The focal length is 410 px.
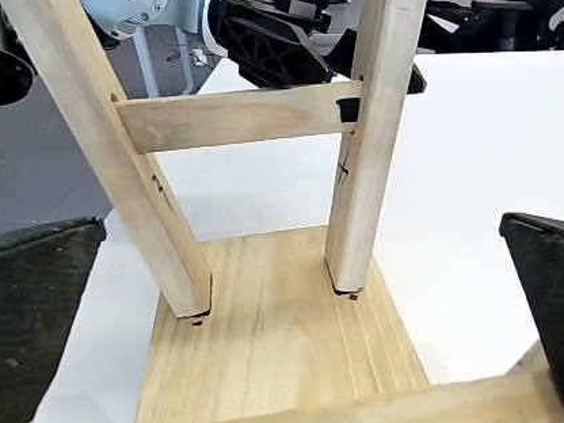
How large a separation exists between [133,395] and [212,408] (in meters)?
0.05

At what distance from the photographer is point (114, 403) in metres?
0.23

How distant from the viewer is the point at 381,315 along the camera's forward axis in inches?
9.79

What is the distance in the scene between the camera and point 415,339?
0.769 feet

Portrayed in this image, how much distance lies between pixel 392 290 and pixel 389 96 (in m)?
0.13

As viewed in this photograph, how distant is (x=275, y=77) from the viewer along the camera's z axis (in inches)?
9.67

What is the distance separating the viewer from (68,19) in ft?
0.53

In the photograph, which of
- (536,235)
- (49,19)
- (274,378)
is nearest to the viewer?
(536,235)

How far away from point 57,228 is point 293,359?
17.4cm

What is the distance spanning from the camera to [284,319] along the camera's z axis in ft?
0.83

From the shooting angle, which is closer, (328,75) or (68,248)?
(68,248)

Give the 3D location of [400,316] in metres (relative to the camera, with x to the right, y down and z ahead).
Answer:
(0.072, 0.063, 0.247)

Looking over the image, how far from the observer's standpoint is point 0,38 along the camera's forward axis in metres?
0.32

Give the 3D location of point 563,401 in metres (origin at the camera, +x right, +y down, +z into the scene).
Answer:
(0.056, 0.038, 0.082)

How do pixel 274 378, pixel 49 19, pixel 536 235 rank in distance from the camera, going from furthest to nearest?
1. pixel 274 378
2. pixel 49 19
3. pixel 536 235

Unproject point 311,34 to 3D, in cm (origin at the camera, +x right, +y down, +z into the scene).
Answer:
(1.9, -11.6, 26.8)

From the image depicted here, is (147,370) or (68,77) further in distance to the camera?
(147,370)

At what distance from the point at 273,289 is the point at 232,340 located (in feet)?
0.14

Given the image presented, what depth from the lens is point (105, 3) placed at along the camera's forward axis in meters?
0.29

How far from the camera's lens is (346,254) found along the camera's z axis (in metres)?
0.24

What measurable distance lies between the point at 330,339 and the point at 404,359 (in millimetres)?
42

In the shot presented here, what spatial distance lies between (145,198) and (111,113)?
44 mm

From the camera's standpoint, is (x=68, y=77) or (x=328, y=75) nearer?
(x=68, y=77)
